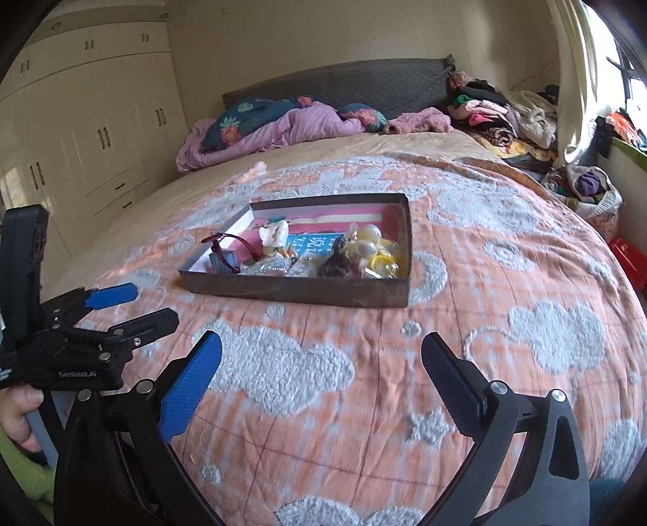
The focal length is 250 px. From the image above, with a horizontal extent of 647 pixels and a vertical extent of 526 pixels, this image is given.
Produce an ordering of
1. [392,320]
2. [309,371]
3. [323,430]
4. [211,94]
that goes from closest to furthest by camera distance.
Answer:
1. [323,430]
2. [309,371]
3. [392,320]
4. [211,94]

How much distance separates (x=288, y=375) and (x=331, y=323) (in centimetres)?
6.9

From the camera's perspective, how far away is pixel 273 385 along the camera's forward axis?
7.97 inches

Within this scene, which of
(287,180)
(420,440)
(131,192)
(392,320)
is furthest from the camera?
(131,192)

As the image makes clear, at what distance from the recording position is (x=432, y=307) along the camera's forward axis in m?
0.232

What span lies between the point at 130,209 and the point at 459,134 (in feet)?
6.365

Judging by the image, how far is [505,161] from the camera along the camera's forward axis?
3.648ft

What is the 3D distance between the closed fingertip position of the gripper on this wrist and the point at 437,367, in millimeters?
62

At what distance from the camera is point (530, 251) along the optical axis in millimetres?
256

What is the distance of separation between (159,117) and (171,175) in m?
0.722

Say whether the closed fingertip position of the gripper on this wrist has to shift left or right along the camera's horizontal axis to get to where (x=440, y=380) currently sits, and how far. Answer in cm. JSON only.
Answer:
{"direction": "right", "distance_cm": 4.8}

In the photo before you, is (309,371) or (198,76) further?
(198,76)

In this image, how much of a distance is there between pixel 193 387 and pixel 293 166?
0.903 meters

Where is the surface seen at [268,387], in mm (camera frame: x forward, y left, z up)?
(200, 47, -109)

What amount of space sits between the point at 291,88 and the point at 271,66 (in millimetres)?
418

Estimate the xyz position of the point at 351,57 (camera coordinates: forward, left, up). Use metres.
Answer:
(1.619, -0.264, 1.846)

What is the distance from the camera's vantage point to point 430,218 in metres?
0.380

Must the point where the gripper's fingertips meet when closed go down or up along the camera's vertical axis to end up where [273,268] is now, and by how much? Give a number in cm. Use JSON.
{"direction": "up", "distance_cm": 3.3}

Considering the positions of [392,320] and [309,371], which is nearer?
[309,371]

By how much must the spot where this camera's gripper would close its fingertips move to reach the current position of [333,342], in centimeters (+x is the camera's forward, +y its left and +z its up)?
(10.2, -1.0, -3.7)

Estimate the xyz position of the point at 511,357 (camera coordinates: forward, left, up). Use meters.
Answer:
(0.162, -0.169, -0.082)

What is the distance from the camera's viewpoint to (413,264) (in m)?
0.292

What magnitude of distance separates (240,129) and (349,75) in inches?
41.68

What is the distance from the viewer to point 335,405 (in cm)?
17.9

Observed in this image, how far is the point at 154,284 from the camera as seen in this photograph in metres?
0.361

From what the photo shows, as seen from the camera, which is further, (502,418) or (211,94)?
(211,94)

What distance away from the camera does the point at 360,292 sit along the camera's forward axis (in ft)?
0.800
